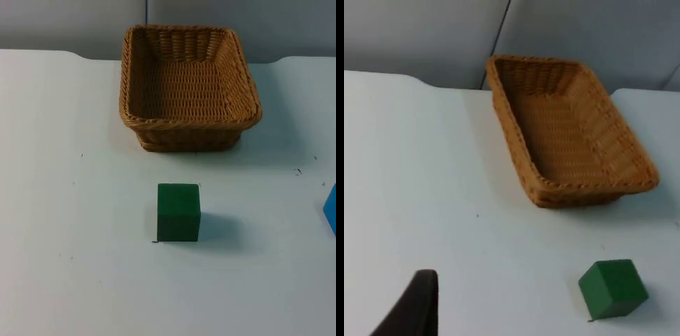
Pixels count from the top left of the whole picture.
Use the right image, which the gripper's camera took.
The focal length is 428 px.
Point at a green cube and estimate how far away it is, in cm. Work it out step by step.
Pixel: (612, 288)
Edge pixels: (583, 298), (640, 279)
Size in the image = √((640 − 583)² + (298 − 279)²) = 60 px
Real size ≈ 6.8 cm
Depth = focal length × real size ÷ size in the image = 428 × 6.8 ÷ 60 = 48.5 cm
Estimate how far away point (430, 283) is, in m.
0.104
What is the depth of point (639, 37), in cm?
82.5
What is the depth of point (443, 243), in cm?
53.2
